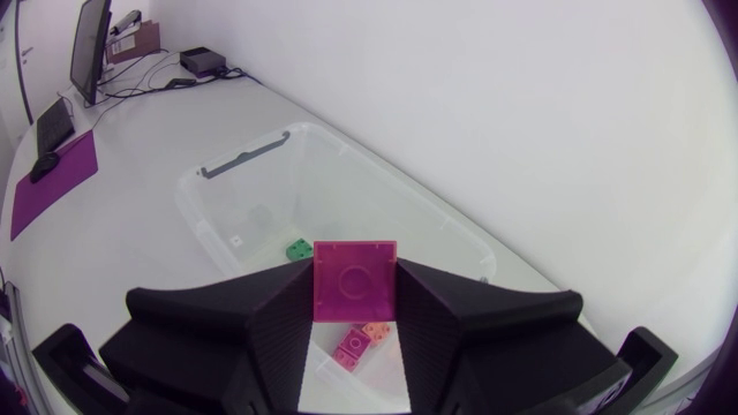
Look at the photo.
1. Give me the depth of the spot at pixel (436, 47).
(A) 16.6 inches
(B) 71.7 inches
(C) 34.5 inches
A
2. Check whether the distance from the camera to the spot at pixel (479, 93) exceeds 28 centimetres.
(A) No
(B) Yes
B
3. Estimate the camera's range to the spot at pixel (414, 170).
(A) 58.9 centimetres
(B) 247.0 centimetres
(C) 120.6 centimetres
A
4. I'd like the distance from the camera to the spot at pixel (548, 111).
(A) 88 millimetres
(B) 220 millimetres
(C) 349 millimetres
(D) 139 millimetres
C
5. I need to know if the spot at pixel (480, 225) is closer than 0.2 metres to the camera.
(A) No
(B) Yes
A
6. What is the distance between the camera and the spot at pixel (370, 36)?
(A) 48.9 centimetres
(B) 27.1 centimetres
A
